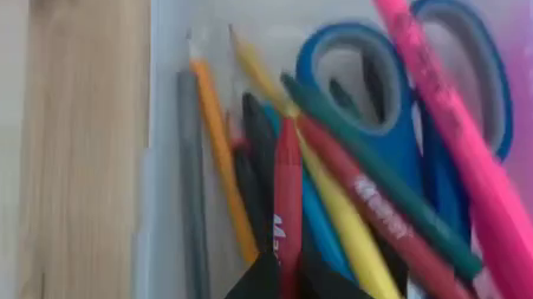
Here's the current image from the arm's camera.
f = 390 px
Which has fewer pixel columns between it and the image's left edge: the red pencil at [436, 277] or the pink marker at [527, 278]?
the red pencil
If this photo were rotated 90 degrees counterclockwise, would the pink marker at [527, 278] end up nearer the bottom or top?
top
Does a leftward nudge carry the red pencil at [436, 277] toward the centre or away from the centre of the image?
toward the centre
